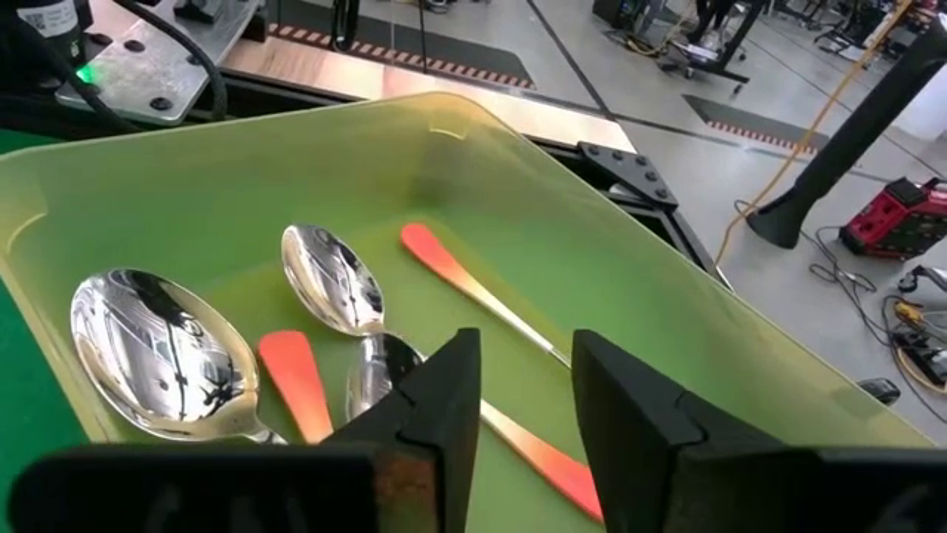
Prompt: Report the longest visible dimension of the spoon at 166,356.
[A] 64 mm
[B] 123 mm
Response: [A]

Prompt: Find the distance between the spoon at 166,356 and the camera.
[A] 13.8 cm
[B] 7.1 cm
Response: [A]

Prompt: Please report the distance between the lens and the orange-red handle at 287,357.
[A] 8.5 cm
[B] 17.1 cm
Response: [B]

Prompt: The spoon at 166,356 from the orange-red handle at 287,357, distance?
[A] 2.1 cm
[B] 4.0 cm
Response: [B]

